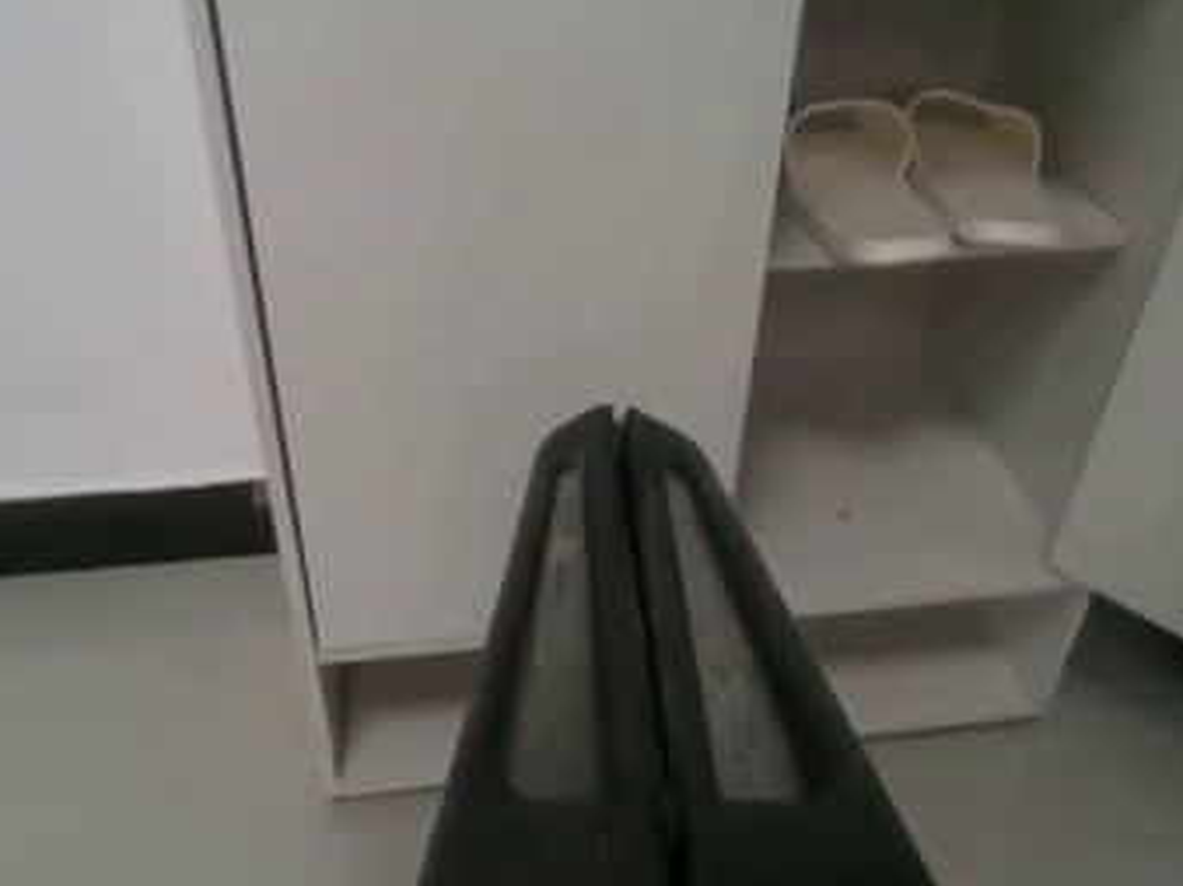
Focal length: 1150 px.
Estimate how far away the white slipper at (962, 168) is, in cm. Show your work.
Actual span ≈ 8.2 cm
Opposite edges: (908, 168), (1037, 168)
Apparent span = 1037 − 908 = 129 px
Depth = focal length × actual span / apparent span = 1150 × 8.2 / 129 = 73.1 cm
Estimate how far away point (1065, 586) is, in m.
0.77
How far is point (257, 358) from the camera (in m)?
0.55
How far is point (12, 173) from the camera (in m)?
0.77
